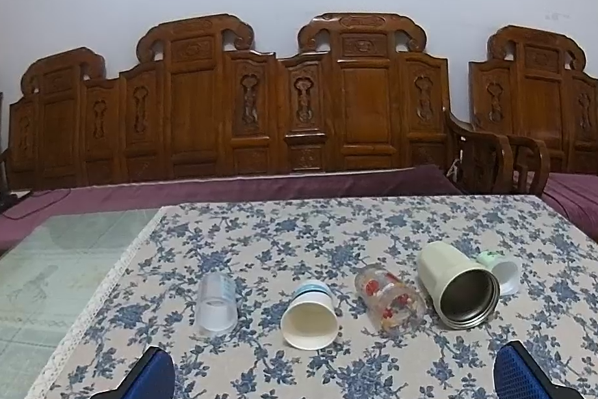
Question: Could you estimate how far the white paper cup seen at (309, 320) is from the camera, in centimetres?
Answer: Around 47.9 cm

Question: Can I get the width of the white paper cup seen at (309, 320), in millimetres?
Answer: Around 64 mm

